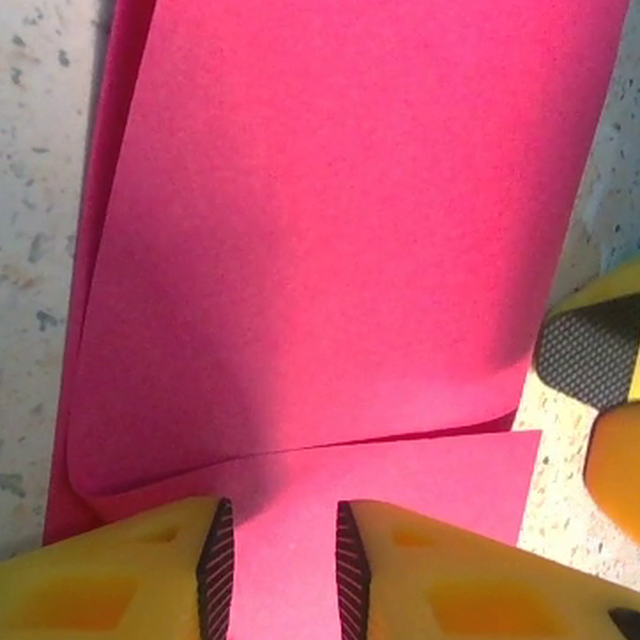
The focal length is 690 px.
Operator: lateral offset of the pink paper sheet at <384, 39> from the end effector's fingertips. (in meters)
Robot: right by 0.013 meters
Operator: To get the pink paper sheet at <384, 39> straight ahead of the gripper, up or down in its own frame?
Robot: up
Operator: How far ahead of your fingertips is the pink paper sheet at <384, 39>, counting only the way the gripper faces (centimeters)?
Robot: approx. 3.3 centimeters
